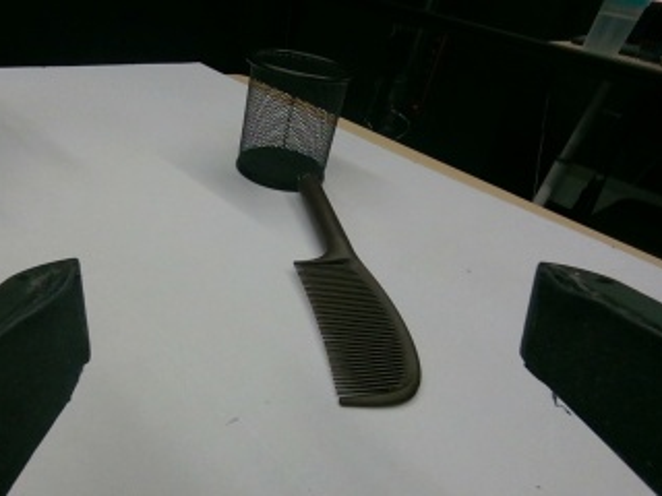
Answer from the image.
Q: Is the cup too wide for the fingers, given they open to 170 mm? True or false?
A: false
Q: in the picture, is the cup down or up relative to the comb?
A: up
